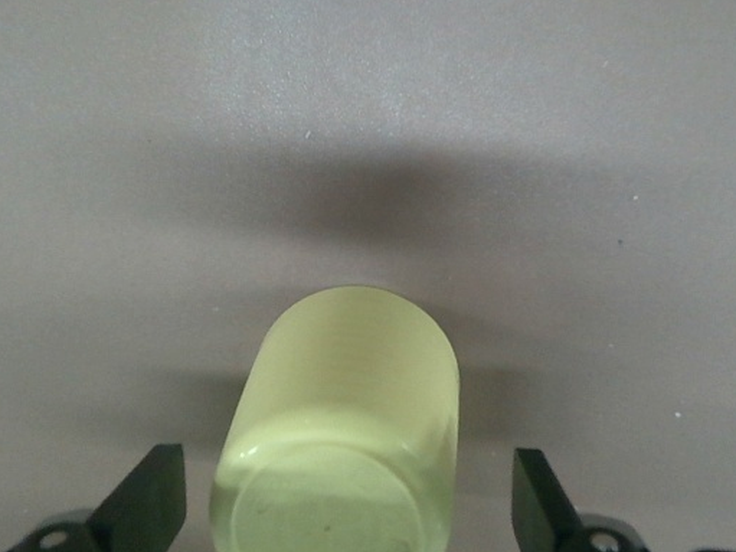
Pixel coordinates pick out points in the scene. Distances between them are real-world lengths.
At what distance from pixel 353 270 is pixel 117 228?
86mm

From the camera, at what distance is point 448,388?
0.17 metres

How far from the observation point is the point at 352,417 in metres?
0.12

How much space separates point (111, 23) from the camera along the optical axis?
188 millimetres

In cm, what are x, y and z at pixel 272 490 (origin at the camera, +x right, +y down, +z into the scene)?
(-2.1, 4.7, 12.5)

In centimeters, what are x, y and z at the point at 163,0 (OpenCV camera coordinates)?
(-6.8, -9.2, 18.5)

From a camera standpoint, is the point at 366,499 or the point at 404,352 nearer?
the point at 366,499

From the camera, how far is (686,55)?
7.03 inches

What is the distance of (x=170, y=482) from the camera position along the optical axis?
0.14 meters

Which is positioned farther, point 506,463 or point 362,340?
point 506,463

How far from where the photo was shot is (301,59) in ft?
0.61

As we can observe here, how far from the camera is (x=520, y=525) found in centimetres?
14.0

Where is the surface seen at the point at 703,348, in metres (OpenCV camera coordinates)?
(0.123, 0.026, 0.198)

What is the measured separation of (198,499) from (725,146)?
234 mm

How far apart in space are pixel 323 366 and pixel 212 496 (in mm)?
39

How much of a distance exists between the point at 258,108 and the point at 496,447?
151 millimetres

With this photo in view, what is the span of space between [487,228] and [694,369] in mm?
94

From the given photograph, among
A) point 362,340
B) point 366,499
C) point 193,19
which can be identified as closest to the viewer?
point 366,499

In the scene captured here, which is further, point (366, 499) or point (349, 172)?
point (349, 172)

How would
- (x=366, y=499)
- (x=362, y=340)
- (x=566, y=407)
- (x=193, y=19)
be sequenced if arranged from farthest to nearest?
(x=566, y=407) > (x=193, y=19) > (x=362, y=340) > (x=366, y=499)

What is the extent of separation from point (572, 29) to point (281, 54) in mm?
98

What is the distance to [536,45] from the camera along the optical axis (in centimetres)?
18.1

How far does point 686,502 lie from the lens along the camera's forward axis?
21.1cm
